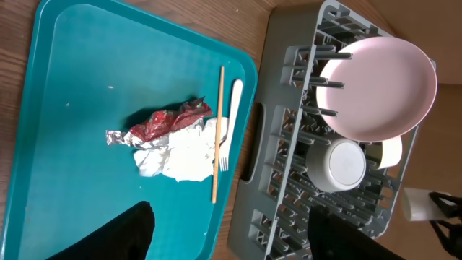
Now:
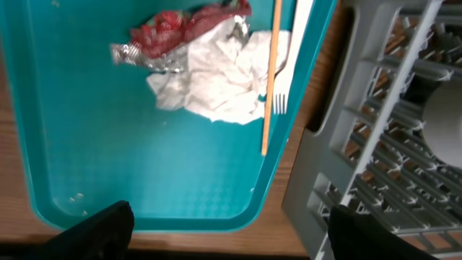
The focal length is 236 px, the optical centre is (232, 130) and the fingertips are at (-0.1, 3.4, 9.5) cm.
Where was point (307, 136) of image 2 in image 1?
[242, 185]
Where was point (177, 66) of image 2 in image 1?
[160, 145]
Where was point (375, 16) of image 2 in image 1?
[275, 110]
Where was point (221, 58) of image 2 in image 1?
[189, 138]
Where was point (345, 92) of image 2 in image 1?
[264, 153]
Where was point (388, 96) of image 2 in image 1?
[288, 154]
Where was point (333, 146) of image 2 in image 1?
[261, 189]
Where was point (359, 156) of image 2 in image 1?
[278, 193]
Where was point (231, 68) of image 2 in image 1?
[195, 143]
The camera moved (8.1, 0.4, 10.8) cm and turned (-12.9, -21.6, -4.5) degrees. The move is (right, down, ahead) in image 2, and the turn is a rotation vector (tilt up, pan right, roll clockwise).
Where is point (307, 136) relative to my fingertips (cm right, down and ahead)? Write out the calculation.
Match in image 1: (242, 185)
Lens distortion: small
Corrected for the turn = (242, 185) rotated by (12.9, 21.6, 4.5) degrees = (333, 137)
Shift in x = 333 − 307 = 26 px
Pixels from centre = 333 − 232 = 101 px
Depth = (focal length × move right − pixels from centre × move ahead) ÷ shift = (236 × 8.1 − 101 × 10.8) ÷ 26 = (1911.6 − 1090.8) ÷ 26 = 820.8 ÷ 26 = 31.6 cm
Right of the camera ≈ 10.2 cm
Down from the camera ≈ 0.9 cm
Offset = (right, down, depth) − fingertips = (10.2, 0.9, 31.6) − (-0.1, 3.4, 9.5) = (10.3, -2.5, 22.1) cm
Between the fingers? no
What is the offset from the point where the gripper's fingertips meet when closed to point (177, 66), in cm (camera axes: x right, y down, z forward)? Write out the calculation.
Match in image 1: (160, 145)
Lens distortion: small
Corrected for the turn = (160, 145) rotated by (12.9, 21.6, 4.5) degrees = (252, 89)
Shift in x = 252 − 177 = 75 px
Pixels from centre = 252 − 232 = 20 px
Depth = (focal length × move right − pixels from centre × move ahead) ÷ shift = (236 × 8.1 − 20 × 10.8) ÷ 75 = (1911.6 − 216) ÷ 75 = 1695.6 ÷ 75 = 22.6 cm
Right of the camera = (x − centre x) × depth ÷ focal length = (177 − 232) × 22.6 ÷ 236 = -5.3 cm
Down from the camera = (y − centre y) × depth ÷ focal length = (66 − 130) × 22.6 ÷ 236 = -6.1 cm
Offset = (right, down, depth) − fingertips = (-5.3, -6.1, 22.6) − (-0.1, 3.4, 9.5) = (-5.2, -9.5, 13.1) cm
Between the fingers? no
